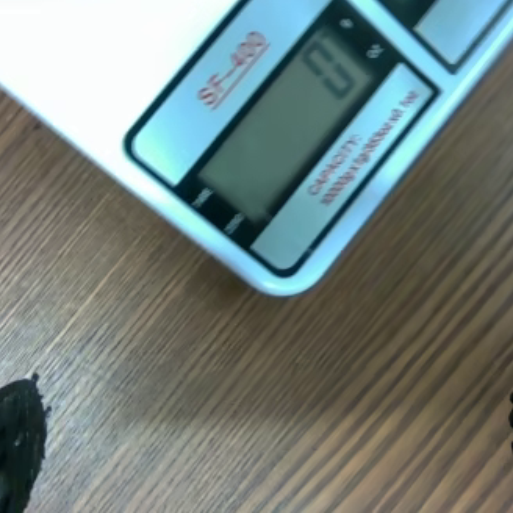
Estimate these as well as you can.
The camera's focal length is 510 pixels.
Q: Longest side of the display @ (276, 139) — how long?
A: approximately 51 mm
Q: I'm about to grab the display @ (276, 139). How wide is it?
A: approximately 19 mm
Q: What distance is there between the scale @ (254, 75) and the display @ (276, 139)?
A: approximately 17 mm
